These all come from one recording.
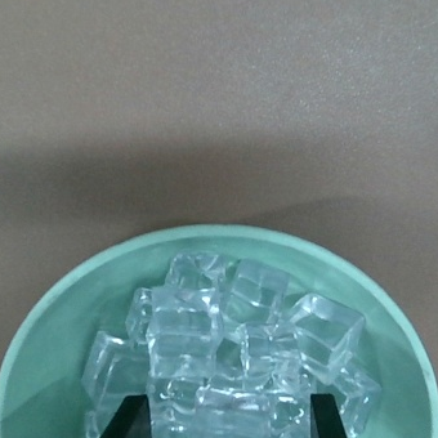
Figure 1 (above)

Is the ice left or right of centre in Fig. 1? right
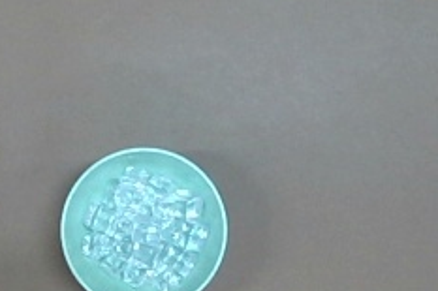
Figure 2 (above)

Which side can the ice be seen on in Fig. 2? left
